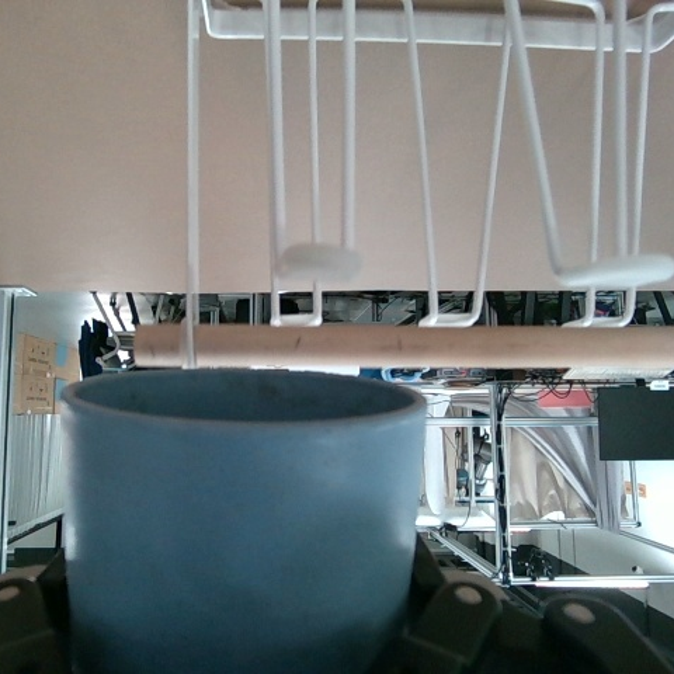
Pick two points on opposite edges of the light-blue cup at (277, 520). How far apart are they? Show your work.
Actual span: about 6.9 cm
Endpoints: (68, 522), (415, 520)
Span in the image = sqrt((415 - 68)^2 + (522 - 520)^2) = 347 px
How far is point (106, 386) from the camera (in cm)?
13.6
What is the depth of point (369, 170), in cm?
43.8
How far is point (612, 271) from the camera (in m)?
0.133
